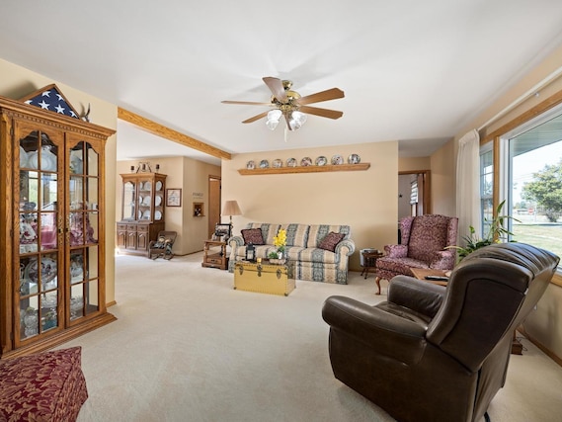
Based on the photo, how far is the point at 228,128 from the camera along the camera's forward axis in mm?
4101

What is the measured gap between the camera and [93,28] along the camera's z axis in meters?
1.75

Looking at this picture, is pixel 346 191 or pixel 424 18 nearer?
pixel 424 18

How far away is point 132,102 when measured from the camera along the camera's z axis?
3022 millimetres

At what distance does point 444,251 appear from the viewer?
11.6ft

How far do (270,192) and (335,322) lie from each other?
14.2ft

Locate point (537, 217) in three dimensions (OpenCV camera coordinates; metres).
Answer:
(2.39, 0.07, 2.59)

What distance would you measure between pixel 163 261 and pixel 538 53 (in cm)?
630

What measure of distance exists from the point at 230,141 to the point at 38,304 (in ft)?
11.9

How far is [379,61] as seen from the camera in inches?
88.2

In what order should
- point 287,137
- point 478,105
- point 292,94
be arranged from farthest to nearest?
point 287,137 → point 478,105 → point 292,94

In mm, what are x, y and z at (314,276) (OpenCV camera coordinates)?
(541, 1082, 4415)

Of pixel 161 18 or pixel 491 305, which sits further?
pixel 161 18

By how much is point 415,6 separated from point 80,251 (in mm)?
3337

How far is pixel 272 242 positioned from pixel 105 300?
3.01 metres

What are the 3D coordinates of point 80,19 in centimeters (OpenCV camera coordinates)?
(-131, -125, 166)

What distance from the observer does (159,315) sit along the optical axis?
111 inches

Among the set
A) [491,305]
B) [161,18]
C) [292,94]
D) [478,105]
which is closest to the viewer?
[491,305]

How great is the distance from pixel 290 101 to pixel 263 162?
3253mm

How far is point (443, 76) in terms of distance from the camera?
8.29 feet

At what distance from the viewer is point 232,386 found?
1.74 meters

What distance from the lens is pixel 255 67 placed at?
89.4 inches

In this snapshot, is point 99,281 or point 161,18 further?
point 99,281
